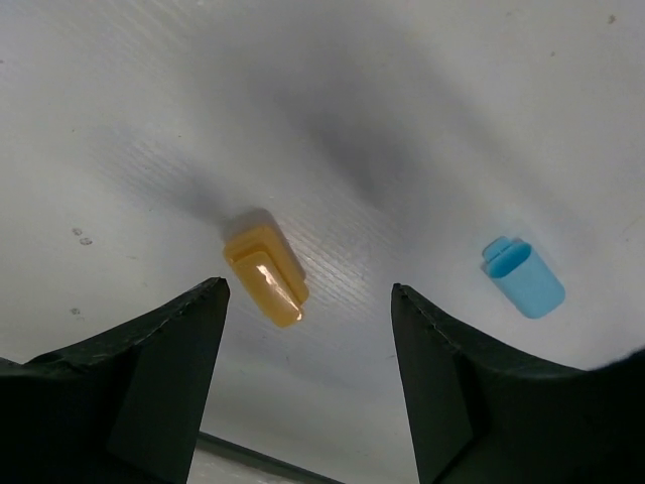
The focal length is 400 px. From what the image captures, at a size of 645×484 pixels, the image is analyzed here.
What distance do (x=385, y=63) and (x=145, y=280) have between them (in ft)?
0.447

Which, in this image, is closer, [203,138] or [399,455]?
[203,138]

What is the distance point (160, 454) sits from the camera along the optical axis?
0.092 m

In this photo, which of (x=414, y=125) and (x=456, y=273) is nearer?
(x=414, y=125)

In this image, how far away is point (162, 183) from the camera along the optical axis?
15.6 cm

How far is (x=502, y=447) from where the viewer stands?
0.062 metres

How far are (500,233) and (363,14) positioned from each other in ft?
0.381

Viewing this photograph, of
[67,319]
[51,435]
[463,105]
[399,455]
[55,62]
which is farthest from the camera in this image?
[399,455]

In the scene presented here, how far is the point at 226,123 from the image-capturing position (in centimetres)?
14.8

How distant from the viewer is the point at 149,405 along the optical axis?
8.6 centimetres

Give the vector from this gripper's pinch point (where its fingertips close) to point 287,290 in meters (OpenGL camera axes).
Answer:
(-0.009, -0.003, -0.024)

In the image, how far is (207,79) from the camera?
14.0 cm

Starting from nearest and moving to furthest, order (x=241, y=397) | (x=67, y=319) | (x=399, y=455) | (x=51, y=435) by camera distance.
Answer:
(x=51, y=435) < (x=67, y=319) < (x=241, y=397) < (x=399, y=455)

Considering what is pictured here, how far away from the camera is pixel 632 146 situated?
0.576 ft

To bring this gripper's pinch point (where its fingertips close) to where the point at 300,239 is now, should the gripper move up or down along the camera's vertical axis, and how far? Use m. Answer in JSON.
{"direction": "up", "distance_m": 0.019}

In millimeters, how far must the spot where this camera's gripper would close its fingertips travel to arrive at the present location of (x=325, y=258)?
37

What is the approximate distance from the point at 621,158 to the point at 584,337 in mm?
113

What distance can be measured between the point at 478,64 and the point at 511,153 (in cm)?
4.2

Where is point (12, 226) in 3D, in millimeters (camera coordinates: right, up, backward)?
(-125, 8, -157)

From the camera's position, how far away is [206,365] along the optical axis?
4.98 inches

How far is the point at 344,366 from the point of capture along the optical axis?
0.221 m

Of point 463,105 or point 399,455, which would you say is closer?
point 463,105

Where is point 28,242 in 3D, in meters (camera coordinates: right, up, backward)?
(-0.121, 0.001, -0.161)

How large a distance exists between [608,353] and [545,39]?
0.658ft

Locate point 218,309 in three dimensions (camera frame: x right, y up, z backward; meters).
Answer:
(-0.037, -0.023, -0.141)

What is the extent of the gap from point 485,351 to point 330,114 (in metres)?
0.105

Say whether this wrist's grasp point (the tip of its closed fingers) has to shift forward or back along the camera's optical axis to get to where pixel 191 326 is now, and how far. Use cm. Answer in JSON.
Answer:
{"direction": "back", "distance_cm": 3.7}
